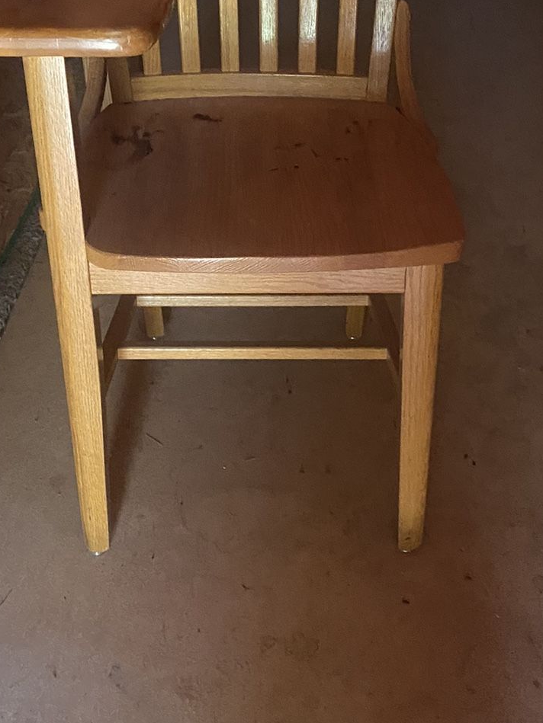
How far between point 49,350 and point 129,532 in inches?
15.3

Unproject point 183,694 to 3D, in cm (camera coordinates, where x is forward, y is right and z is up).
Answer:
(119, -10, -39)

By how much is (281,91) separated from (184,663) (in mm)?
756

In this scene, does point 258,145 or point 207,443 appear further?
point 207,443

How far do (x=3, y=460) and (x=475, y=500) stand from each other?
2.21ft

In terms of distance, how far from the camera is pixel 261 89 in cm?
134

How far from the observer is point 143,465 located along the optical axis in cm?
143

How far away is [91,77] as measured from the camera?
1.26 metres

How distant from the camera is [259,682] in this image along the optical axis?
120 cm

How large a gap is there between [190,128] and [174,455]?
1.56 feet

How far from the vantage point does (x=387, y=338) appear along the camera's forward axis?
1336 mm

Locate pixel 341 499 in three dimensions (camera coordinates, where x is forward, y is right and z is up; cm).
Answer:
(139, 10, -19)

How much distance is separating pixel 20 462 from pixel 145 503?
20cm

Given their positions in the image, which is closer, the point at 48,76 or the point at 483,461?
the point at 48,76

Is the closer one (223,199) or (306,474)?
(223,199)

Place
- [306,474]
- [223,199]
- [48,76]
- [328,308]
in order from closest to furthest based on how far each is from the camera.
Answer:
[48,76] → [223,199] → [306,474] → [328,308]

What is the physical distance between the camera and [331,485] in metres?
1.41

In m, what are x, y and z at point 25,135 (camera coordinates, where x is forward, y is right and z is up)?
(2.08, -0.53, 0.49)

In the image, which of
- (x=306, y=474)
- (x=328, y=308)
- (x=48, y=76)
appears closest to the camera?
(x=48, y=76)

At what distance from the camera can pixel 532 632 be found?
125 centimetres

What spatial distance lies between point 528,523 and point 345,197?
21.0 inches

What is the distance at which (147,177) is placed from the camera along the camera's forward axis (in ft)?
3.89

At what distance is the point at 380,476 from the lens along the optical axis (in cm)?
142
